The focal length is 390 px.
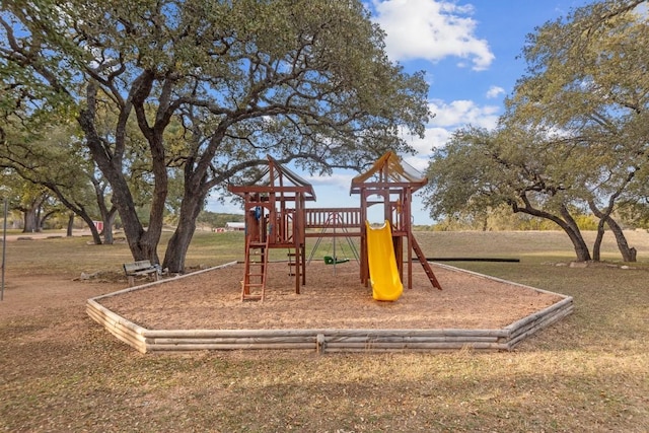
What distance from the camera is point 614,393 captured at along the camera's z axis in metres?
3.47

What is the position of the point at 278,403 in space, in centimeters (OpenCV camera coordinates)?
(-40, 161, 331)

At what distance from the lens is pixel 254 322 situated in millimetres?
5387

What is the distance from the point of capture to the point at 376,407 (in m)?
3.23

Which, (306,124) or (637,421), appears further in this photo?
(306,124)

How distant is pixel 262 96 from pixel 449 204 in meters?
8.11

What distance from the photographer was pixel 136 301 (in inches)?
273

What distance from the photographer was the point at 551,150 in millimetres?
12016

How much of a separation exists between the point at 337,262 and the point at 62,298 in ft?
20.8

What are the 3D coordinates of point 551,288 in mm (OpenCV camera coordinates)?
(5333, 1694, 9062)

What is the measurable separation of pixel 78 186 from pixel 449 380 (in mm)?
23674

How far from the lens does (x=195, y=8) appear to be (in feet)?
23.2

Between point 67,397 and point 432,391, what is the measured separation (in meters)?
3.31

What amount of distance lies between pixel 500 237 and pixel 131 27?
3095 centimetres

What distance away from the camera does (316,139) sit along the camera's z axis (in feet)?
40.4

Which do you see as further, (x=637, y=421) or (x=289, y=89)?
(x=289, y=89)

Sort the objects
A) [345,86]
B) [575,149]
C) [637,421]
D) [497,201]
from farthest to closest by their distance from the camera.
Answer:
[497,201]
[575,149]
[345,86]
[637,421]

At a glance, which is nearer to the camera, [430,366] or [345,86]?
[430,366]

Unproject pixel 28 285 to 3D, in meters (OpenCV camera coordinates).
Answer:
(-7.49, 1.75, 9.77)

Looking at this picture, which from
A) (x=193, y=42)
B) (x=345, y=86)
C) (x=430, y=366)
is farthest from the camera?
(x=345, y=86)

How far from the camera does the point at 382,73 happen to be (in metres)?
9.43

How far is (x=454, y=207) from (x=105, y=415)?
13.5m

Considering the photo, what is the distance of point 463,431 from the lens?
9.42 feet
